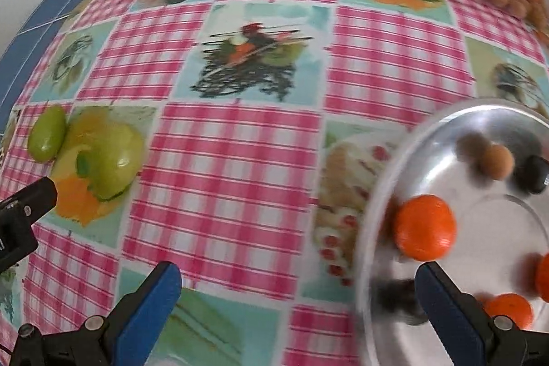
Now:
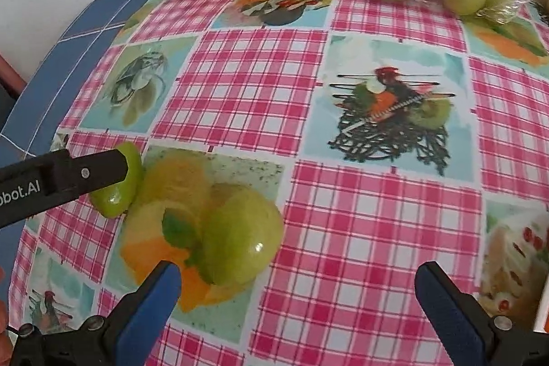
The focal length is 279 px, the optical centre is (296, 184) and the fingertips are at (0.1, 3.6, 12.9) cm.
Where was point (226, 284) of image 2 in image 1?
[108, 199]
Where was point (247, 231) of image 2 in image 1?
[111, 150]
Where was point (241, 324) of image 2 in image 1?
[117, 232]
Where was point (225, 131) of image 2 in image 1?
[123, 88]
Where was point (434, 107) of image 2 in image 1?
[286, 49]
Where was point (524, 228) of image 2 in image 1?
[374, 146]
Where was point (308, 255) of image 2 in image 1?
[165, 172]
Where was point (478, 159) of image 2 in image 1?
[324, 87]
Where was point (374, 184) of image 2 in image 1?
[220, 113]
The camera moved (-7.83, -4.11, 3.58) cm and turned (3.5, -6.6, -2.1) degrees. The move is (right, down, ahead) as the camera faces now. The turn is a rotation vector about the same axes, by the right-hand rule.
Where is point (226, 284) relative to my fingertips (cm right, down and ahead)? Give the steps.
In image 1: (108, 199)
Lens distortion: too large to triangulate
Estimated depth ≈ 14.2 cm
Right of the camera ≈ -3.8 cm
Down from the camera ≈ 5.5 cm
From the fingertips = (right, down, depth) − fingertips = (-3.8, 5.5, 14.2) − (0.1, 3.6, 12.9) = (-3.9, 1.9, 1.3) cm
Would the fingertips close on that exact spot? no
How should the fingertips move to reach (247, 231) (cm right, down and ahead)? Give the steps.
In image 1: (111, 150)
Lens distortion: too large to triangulate
Estimated depth ≈ 13.2 cm
Right of the camera = (x − centre x) × depth / focal length = (247 − 296) × 13.2 / 279 = -2.3 cm
Down from the camera = (y − centre y) × depth / focal length = (231 − 184) × 13.2 / 279 = 2.2 cm
From the fingertips = (right, down, depth) − fingertips = (-2.3, 2.2, 13.2) − (0.1, 3.6, 12.9) = (-2.4, -1.4, 0.3) cm
Would the fingertips close on that exact spot? maybe
